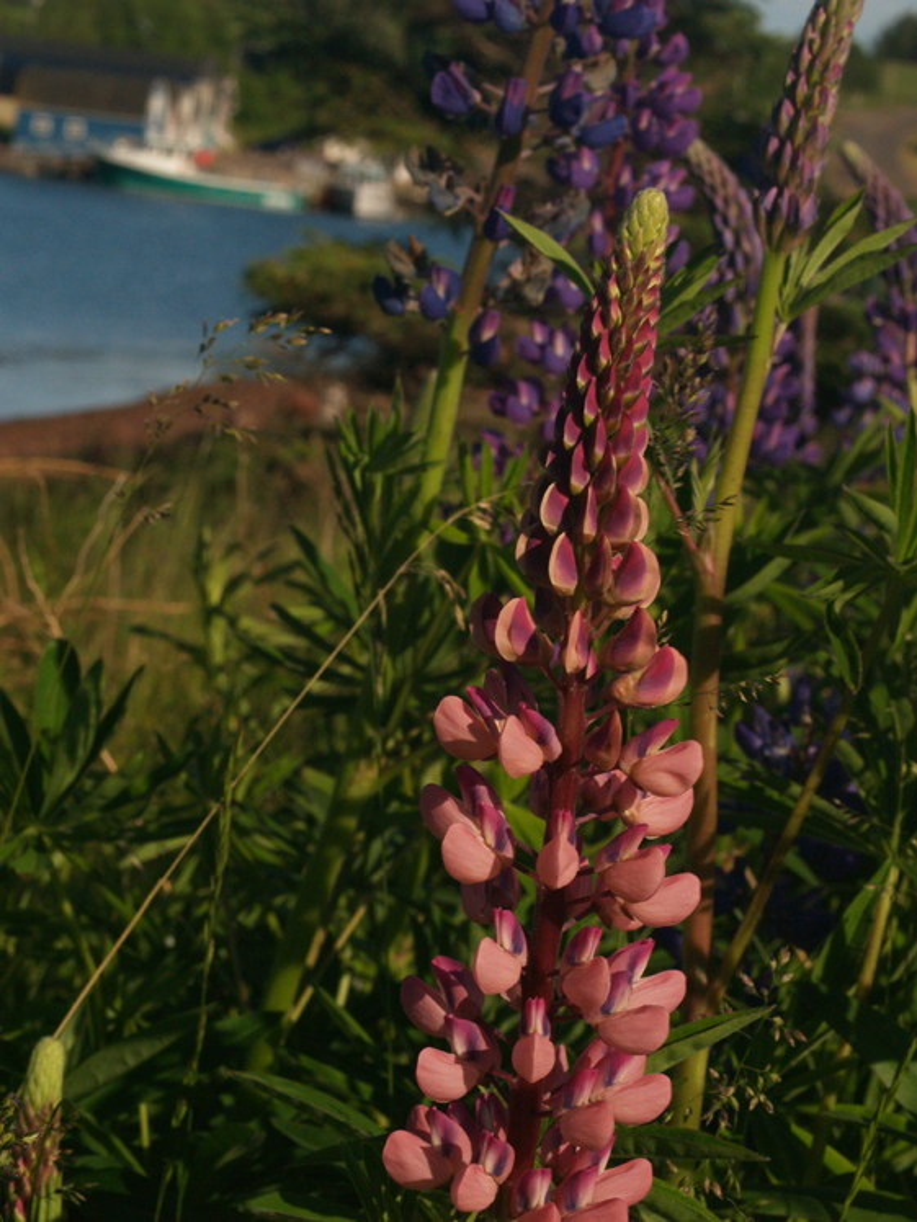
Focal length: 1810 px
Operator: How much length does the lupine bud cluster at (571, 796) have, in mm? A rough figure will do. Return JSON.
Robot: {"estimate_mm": 293}
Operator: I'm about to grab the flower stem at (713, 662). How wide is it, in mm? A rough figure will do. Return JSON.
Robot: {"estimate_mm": 9}
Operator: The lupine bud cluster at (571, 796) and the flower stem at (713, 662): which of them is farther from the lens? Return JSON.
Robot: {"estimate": "flower stem"}
